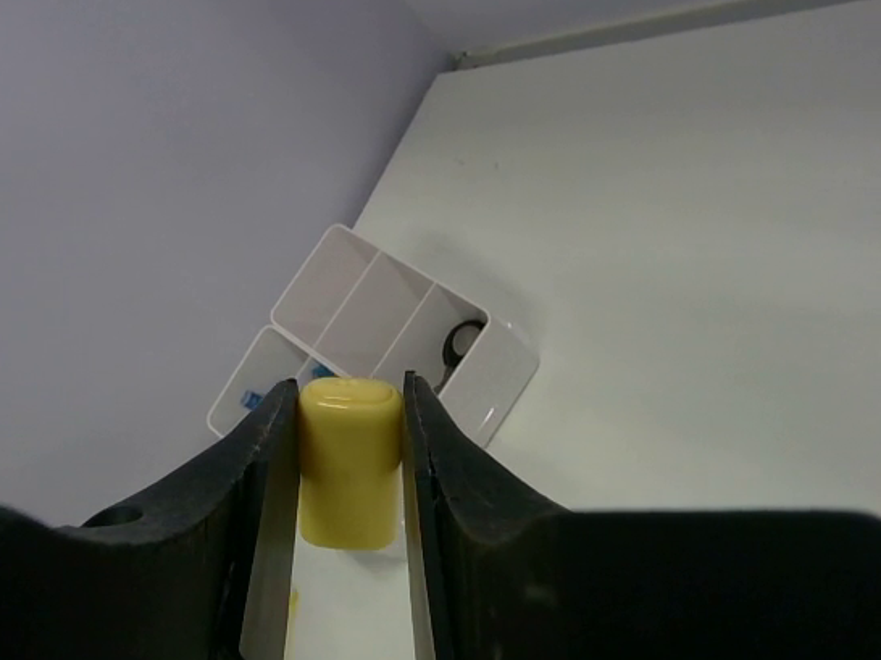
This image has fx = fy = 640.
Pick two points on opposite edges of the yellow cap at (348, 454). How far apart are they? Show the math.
Physical size: about 3.9 cm
Endpoints: (345, 547), (352, 379)
Size in the image = sqrt((352 - 345)^2 + (547 - 379)^2) = 168 px
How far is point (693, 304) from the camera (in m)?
0.410
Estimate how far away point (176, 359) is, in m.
0.674
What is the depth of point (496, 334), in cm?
43.8
